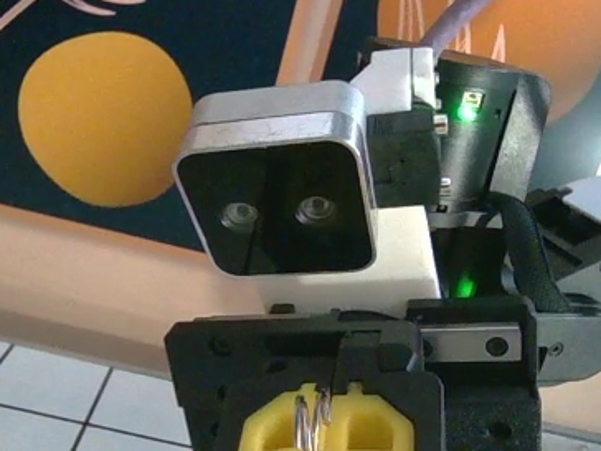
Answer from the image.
| pixel x=309, y=450/pixel x=527, y=397 closer to camera | Pixel x=309, y=450. |
| lens-to-pixel x=7, y=309 distance | 72.5 centimetres. |
| pixel x=113, y=238 camera distance | 70.3 centimetres. |
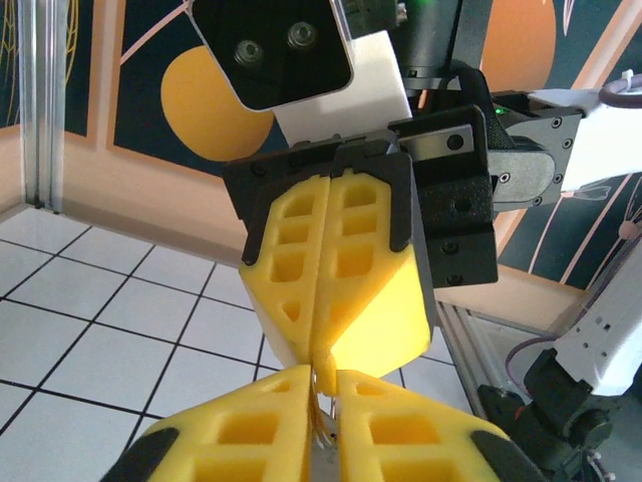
| pixel x=142, y=380/pixel x=471, y=254 closer to camera | Pixel x=471, y=254. |
| lens-to-pixel x=260, y=350 distance | 50.9 centimetres. |
| pixel x=323, y=284 camera distance | 10.3 centimetres. |
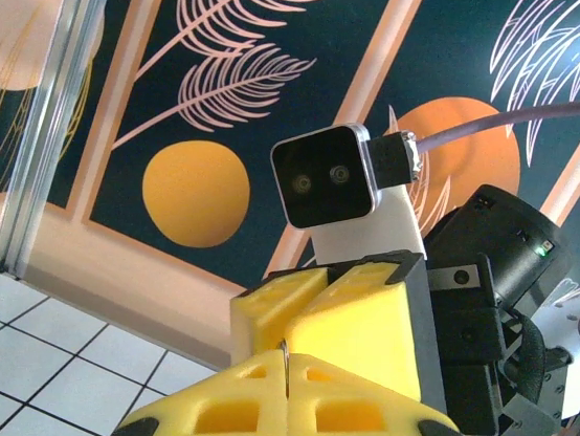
| pixel x=265, y=407/pixel x=573, y=434 closer to camera | Pixel x=265, y=407. |
| lens-to-pixel x=471, y=270 distance | 16.9 centimetres. |
| pixel x=299, y=39 camera distance | 61.3 centimetres. |
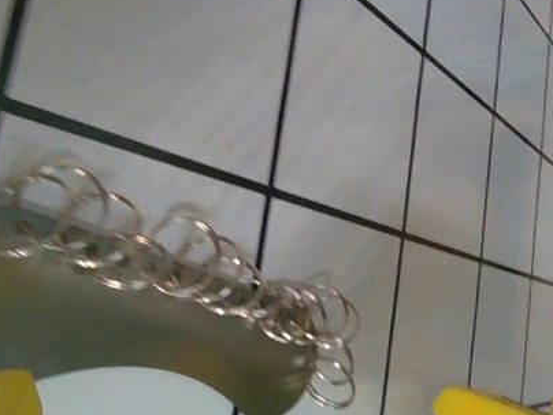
| pixel x=504, y=40/pixel x=211, y=406 closer to camera | Pixel x=211, y=406. |
| lens-to-pixel x=314, y=95 distance | 22.4 centimetres. |
| pixel x=156, y=329 camera distance | 16.9 centimetres. |
